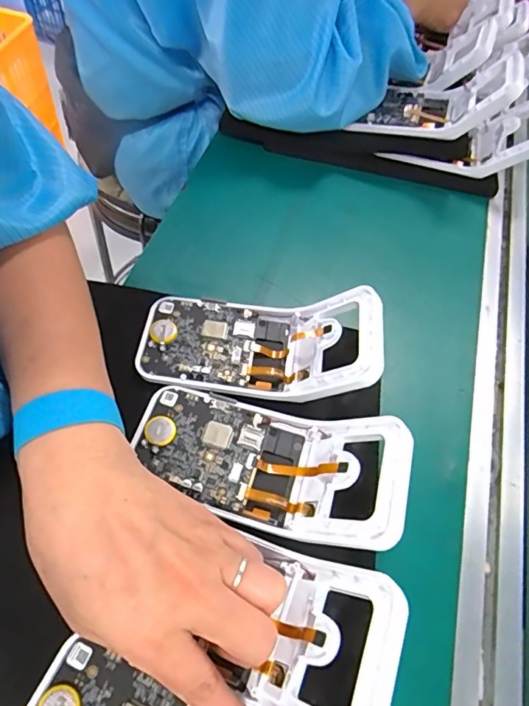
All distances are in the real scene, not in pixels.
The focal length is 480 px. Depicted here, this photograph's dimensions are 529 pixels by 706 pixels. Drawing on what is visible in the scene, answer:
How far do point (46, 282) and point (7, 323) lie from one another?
0.122ft

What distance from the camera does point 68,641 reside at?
25.6cm

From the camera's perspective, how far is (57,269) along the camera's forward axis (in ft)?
1.03

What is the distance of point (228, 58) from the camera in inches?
17.79

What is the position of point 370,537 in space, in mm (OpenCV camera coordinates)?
(57, 99, 262)

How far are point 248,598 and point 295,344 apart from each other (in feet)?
0.58

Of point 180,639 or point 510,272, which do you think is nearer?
point 180,639

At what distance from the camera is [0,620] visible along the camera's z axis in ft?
0.87

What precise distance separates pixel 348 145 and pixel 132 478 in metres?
0.42

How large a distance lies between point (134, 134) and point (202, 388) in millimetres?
441

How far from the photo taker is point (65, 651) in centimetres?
25.3

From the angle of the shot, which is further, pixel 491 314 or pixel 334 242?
pixel 334 242

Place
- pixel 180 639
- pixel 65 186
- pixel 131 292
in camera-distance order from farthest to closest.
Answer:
pixel 131 292
pixel 65 186
pixel 180 639

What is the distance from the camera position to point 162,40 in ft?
1.58

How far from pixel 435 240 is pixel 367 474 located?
262mm

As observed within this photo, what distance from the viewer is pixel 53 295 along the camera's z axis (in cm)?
30.0

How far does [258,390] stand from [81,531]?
0.509ft

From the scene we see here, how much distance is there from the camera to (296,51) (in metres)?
0.43

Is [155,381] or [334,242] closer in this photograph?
[155,381]

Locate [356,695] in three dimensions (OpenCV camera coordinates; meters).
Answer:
(0.041, 0.154, 0.221)

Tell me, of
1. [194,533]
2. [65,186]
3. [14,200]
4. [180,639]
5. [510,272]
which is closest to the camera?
[180,639]

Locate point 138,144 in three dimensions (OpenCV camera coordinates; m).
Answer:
(-0.167, -0.276, 0.637)

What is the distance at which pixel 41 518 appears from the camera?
8.89 inches
